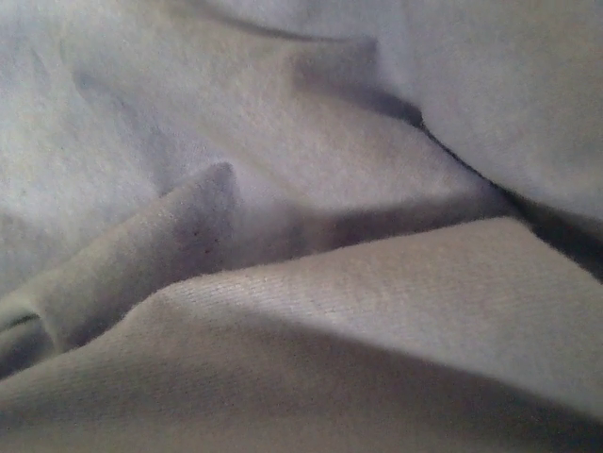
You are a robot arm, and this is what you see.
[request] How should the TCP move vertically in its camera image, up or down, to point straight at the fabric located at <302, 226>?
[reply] Up
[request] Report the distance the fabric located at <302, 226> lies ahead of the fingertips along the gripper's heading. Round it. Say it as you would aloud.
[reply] Two centimetres
